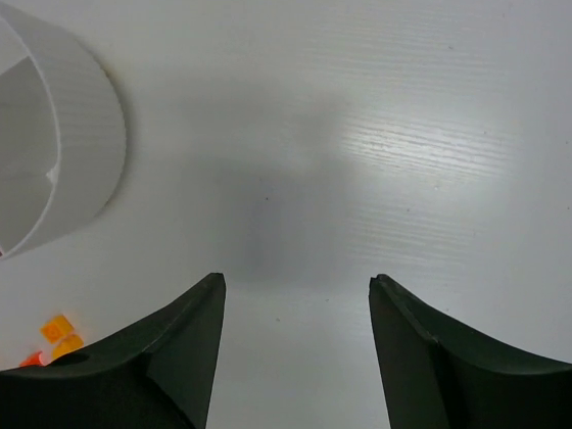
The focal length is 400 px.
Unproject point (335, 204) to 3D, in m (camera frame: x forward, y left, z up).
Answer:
(0.288, -0.036, 0.007)

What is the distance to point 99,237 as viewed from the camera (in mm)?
309

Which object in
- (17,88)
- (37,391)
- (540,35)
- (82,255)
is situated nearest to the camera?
(37,391)

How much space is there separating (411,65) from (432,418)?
24.1 centimetres

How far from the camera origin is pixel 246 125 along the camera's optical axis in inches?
11.17

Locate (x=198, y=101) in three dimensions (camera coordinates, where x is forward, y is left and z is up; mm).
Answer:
(284, 61, 78)

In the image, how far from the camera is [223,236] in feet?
0.98

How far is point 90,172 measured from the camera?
9.22 inches

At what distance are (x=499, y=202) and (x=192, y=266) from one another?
0.23 metres

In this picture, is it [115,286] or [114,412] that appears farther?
[115,286]

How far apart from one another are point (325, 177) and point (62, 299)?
0.23 metres

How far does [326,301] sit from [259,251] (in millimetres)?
63

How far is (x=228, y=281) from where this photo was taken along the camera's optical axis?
0.31 metres

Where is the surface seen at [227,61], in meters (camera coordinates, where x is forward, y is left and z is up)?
(0.277, 0.040, 0.104)

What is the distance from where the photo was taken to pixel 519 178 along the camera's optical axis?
273 mm

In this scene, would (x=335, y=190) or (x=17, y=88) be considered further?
(x=335, y=190)

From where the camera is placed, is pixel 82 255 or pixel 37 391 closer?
pixel 37 391

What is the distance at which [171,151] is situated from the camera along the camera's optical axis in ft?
0.96

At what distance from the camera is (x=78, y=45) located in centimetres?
25.6

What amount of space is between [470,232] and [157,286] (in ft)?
0.78

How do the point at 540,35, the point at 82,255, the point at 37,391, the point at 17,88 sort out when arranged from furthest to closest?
the point at 82,255, the point at 540,35, the point at 17,88, the point at 37,391

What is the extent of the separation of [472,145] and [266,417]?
26.4 centimetres

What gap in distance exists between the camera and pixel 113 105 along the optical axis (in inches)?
10.21
